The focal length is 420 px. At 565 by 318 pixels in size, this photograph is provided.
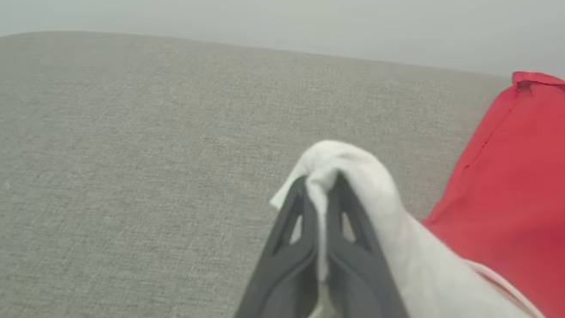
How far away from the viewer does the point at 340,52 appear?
2.063 ft

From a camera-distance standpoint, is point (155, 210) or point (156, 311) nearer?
point (156, 311)

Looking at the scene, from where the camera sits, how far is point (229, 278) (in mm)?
206

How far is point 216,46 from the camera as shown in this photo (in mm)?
463

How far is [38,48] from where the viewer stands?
0.438 m

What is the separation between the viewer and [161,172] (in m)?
0.268

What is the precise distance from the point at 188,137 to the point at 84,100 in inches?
3.91

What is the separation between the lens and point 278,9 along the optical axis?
1.999 feet

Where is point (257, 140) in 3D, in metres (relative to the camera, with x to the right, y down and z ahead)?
(-0.016, -0.013, 0.294)

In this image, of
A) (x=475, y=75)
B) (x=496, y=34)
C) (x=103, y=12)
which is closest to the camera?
(x=475, y=75)

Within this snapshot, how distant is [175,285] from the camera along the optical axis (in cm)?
20.4

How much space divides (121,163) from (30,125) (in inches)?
3.33

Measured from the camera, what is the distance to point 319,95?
35.6cm

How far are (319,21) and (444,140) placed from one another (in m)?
0.368

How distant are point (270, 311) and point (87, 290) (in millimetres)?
164

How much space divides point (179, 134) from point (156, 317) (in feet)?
0.459

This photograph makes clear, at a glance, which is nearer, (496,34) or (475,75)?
(475,75)

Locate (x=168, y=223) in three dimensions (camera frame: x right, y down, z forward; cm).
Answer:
(-6.0, 3.4, 23.4)

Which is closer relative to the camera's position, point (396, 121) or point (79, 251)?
point (79, 251)

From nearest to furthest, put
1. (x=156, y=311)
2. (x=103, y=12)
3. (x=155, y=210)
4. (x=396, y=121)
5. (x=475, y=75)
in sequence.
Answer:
(x=156, y=311) < (x=155, y=210) < (x=396, y=121) < (x=475, y=75) < (x=103, y=12)

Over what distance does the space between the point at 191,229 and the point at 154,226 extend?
0.064ft

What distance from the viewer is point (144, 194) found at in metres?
0.252

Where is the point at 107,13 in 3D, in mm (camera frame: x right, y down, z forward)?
(-260, -219, 665)
